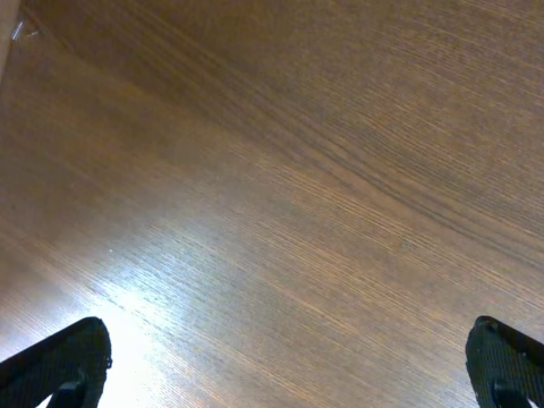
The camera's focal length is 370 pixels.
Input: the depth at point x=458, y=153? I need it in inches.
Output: 9.8
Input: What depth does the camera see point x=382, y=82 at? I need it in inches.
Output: 10.2
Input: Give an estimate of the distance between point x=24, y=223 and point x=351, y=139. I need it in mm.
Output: 340
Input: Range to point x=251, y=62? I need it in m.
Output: 0.290
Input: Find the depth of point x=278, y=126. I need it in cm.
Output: 28.9
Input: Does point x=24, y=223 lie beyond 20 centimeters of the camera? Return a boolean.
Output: True
